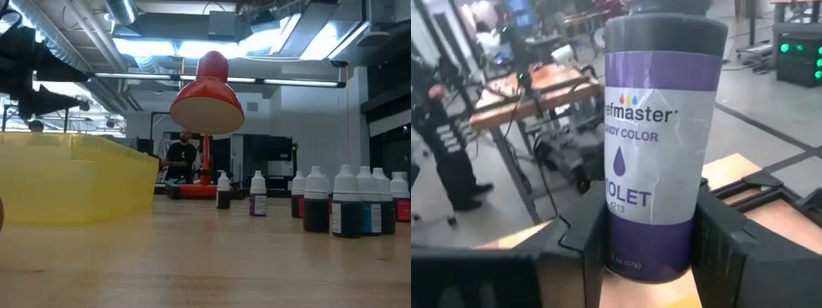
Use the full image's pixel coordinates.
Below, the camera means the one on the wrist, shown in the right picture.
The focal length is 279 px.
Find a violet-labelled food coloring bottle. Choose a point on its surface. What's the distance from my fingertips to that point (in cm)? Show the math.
Where the fingertips would meet: pixel (645, 199), depth ≈ 10.9 cm
Violet-labelled food coloring bottle: pixel (656, 146), depth ≈ 7.4 cm
Ahead = object depth - fingertip depth = 7.4 - 10.9 = -3.5 cm
Right of the fingertips ≈ 0.0 cm
Down from the fingertips ≈ -2.0 cm
Distance = √(ahead² + right² + down²) = √((-3.5)² + 0.0² + (-2.0)²) = 4.0 cm
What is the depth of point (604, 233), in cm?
8.9
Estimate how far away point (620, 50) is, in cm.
7.2
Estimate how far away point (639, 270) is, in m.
0.08
